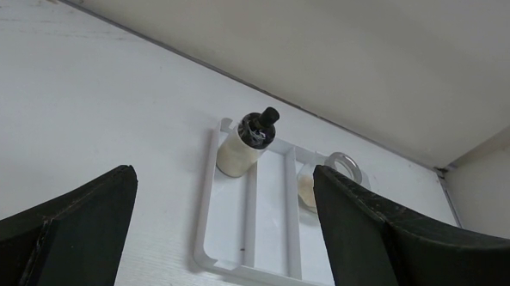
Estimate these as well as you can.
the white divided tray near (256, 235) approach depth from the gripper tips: 13.0 cm
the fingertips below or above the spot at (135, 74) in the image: Below
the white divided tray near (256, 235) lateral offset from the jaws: Right by 3.7 cm
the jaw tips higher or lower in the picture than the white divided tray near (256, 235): Higher
